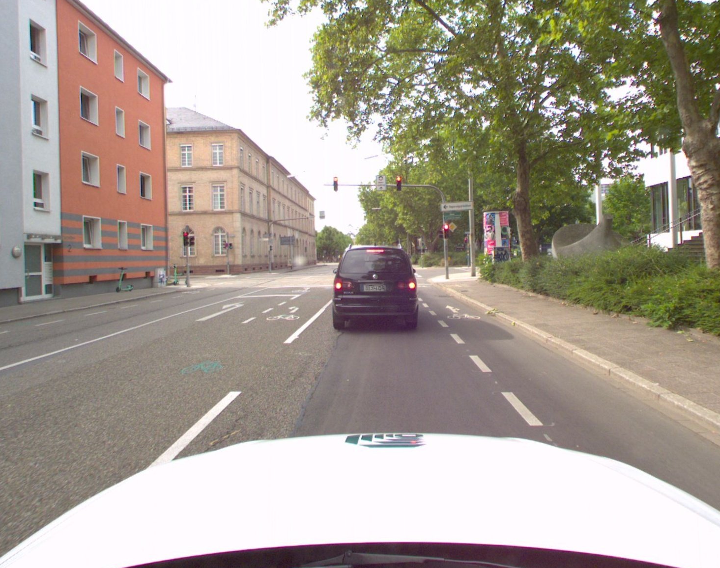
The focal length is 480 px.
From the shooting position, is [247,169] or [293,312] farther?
[247,169]

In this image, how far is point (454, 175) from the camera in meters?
45.2

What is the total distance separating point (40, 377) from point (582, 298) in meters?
10.8

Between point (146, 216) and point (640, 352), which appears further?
point (146, 216)

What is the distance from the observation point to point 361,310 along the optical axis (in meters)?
9.32

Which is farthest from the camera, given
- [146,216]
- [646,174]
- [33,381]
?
[146,216]

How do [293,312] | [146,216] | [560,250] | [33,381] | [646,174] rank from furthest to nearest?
1. [146,216]
2. [646,174]
3. [560,250]
4. [293,312]
5. [33,381]

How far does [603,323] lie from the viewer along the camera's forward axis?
880 cm

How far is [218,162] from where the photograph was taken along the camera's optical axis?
148 ft

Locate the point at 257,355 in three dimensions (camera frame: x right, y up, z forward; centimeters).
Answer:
(-154, -105, 737)

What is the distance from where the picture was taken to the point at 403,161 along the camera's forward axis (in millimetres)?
48786

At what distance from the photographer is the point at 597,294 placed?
10.1 m

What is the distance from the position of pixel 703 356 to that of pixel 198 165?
45.4m

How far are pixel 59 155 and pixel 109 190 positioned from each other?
356 centimetres

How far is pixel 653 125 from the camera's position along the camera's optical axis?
26.1 feet

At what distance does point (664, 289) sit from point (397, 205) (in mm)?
49741

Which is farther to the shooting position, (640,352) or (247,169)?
(247,169)

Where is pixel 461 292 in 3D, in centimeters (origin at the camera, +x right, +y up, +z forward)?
(378, -30, 1753)

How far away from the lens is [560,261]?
1281 cm

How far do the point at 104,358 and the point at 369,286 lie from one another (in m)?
4.55

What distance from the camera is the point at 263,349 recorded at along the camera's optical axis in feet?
25.9

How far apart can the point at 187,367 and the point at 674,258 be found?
9875 millimetres

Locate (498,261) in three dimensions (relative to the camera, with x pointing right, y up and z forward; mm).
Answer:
(6909, 1121, 23441)
